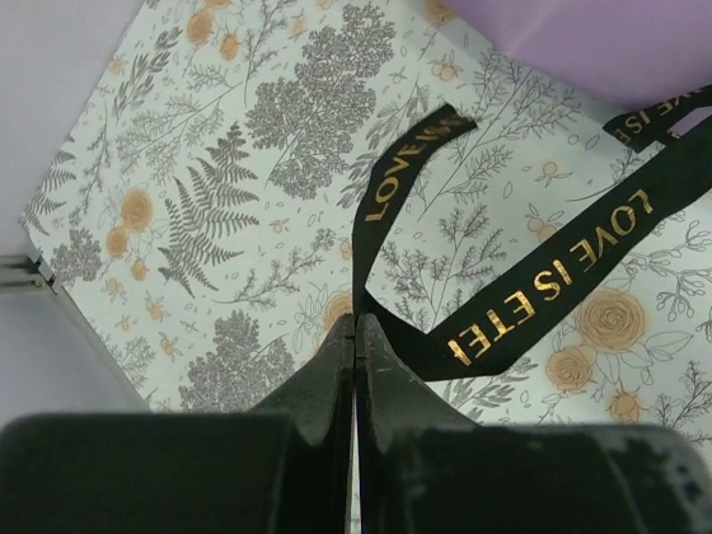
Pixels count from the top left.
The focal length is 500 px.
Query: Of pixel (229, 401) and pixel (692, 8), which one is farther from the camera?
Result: Pixel (229, 401) is more distant.
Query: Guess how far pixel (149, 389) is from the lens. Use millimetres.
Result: I'd estimate 474 mm.
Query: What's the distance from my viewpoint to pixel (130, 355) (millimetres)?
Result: Maybe 483 mm.
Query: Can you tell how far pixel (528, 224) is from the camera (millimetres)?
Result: It's 325 mm away.
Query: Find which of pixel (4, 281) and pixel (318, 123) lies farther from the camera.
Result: The farther one is pixel (4, 281).
